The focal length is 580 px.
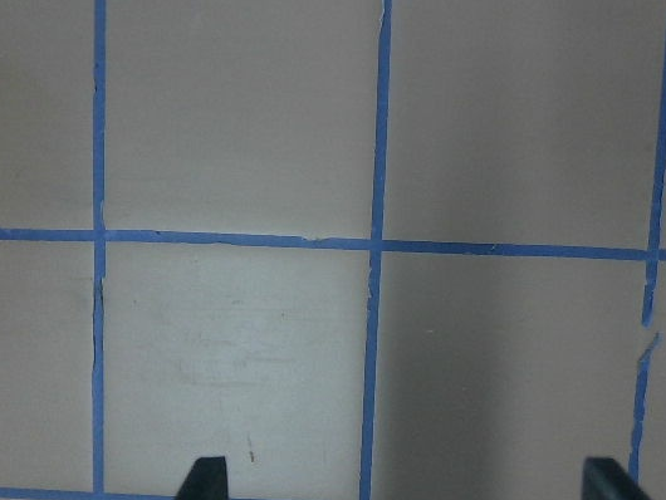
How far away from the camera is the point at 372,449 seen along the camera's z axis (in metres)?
0.518

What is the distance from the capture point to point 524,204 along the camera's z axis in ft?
1.637

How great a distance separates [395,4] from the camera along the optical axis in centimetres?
49.2

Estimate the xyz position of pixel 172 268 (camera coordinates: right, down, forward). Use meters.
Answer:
(-0.140, 0.016, 0.514)

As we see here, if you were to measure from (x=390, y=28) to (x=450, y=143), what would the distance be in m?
0.109

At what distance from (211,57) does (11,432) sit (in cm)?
37.7

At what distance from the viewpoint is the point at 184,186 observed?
0.509 m

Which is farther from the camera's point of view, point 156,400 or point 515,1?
point 156,400

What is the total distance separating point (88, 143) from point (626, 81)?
1.516 feet

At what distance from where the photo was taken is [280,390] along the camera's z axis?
51.8cm

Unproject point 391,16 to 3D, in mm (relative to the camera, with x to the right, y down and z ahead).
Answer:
(49, -196, 493)

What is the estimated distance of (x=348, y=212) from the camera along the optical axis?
505 millimetres

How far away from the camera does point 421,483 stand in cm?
51.9

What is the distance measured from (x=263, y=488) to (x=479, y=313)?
250 mm

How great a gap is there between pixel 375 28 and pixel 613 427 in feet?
1.339

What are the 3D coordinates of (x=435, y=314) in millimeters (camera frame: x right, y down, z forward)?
(90, 57, 508)

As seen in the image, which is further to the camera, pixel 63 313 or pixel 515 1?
pixel 63 313

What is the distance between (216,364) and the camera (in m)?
0.519

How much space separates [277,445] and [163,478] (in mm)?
107

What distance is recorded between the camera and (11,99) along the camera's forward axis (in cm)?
51.0

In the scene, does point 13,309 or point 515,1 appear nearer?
point 515,1
